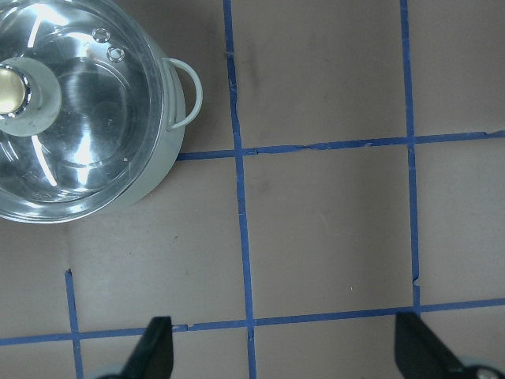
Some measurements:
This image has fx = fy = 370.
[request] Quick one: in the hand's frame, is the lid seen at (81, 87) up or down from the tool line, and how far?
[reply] up 14.2 cm
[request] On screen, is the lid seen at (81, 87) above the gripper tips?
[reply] yes
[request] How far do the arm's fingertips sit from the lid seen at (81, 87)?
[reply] 35.9 cm
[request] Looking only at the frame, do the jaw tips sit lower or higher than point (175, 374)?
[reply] higher
